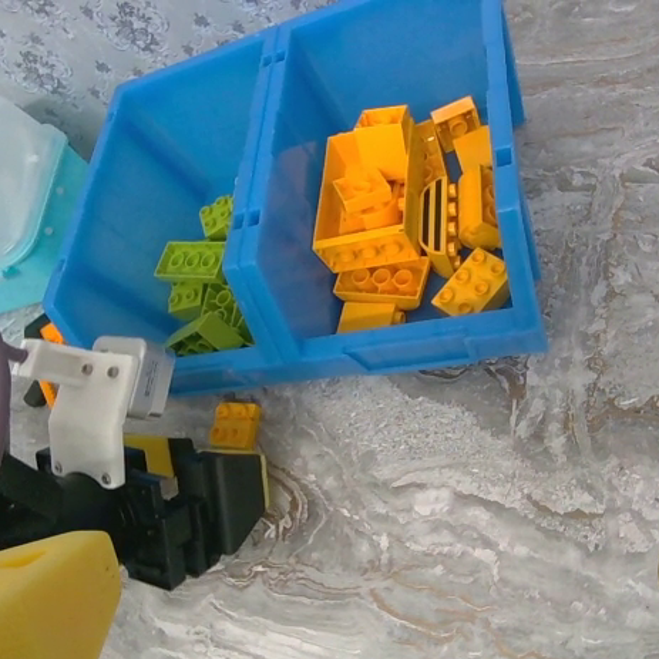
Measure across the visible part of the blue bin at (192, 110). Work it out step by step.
Actual span ~ 24.6 cm
Opposite edges: (266, 31), (302, 379)
Span in pixels = sqrt((302 - 266)**2 + (379 - 31)**2) = 350 px
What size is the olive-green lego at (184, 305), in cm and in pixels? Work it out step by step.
Actual span ~ 3.0 cm
Opposite edges: (182, 318), (189, 282)
Span in pixels = sqrt((189 - 182)**2 + (318 - 282)**2) = 37 px
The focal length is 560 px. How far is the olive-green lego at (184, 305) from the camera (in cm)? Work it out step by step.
Distance from the camera = focal length * actual span / span in pixels = 560 * 3.0 / 37 = 45.4 cm
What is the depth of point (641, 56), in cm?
40.3
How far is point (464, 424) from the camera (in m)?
0.337
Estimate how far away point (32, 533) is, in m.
0.231
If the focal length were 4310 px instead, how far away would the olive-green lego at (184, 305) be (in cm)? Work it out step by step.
Distance from the camera = focal length * actual span / span in pixels = 4310 * 3.0 / 37 = 349.5 cm
